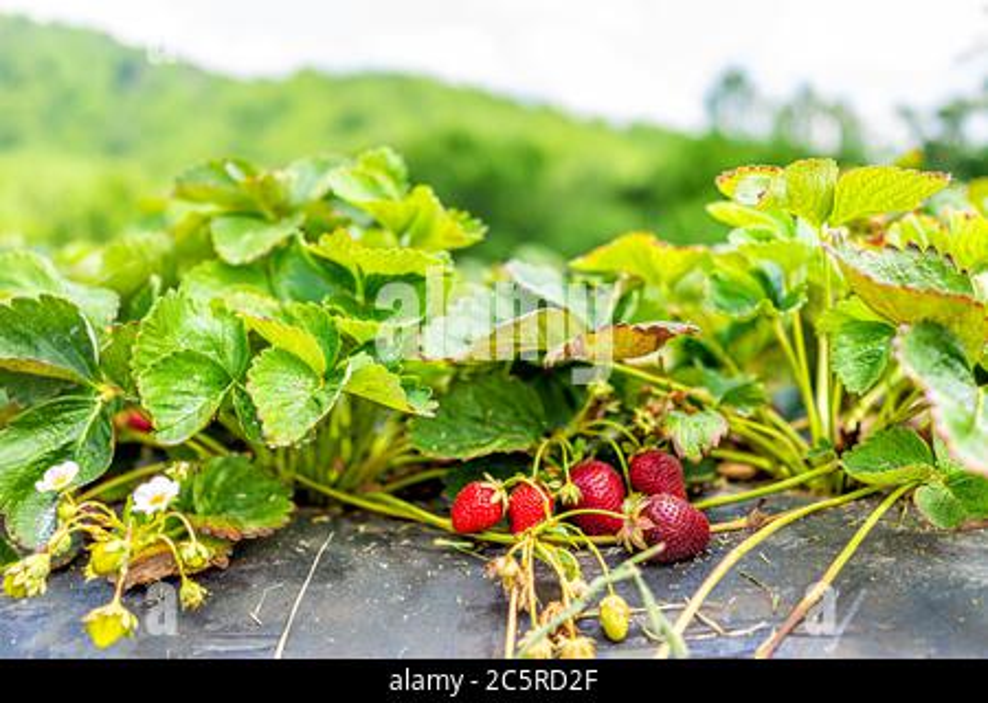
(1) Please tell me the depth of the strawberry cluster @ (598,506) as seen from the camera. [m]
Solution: ~0.684 meters
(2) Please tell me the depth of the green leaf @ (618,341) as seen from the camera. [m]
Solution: ~0.681 meters
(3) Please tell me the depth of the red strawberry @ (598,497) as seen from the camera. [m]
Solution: ~0.685 meters
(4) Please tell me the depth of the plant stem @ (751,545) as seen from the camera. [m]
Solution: ~0.660 meters
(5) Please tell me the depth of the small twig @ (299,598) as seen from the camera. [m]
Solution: ~0.652 meters
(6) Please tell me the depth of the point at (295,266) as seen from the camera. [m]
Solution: ~0.815 meters
